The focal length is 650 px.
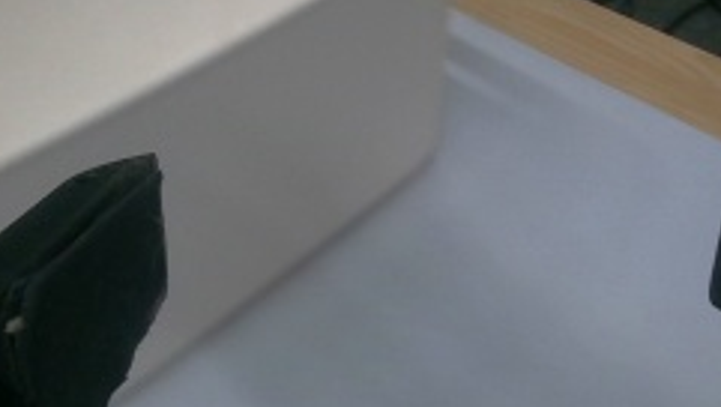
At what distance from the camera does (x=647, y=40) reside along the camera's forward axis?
0.441m

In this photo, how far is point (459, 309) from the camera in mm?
298

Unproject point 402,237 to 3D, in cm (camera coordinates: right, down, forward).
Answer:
(2.1, 1.6, 32.4)

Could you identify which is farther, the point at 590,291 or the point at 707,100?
the point at 707,100

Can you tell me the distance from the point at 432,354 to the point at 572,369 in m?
0.059

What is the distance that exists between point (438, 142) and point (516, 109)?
0.054 m

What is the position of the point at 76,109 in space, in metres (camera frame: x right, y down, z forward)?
(-0.161, -0.054, 0.369)

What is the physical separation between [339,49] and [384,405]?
14.5cm

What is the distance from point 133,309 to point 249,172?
0.158 m

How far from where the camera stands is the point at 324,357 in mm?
287

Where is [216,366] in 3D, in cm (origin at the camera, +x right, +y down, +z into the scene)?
(-6.2, 7.0, 28.7)

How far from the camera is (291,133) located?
0.240m

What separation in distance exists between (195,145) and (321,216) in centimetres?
9.7

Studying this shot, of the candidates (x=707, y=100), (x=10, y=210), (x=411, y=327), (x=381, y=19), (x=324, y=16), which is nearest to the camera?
(x=10, y=210)

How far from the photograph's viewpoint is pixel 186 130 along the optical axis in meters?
0.201

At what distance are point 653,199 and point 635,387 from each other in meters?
0.104

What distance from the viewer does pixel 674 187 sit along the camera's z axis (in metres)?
0.333

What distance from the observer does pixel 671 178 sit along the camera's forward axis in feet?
1.105

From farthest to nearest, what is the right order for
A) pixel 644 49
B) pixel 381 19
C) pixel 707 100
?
1. pixel 644 49
2. pixel 707 100
3. pixel 381 19

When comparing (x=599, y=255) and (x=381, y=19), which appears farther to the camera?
(x=599, y=255)

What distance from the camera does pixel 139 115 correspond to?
7.24 inches

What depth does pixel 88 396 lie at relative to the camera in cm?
7.3

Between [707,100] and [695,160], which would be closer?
[695,160]
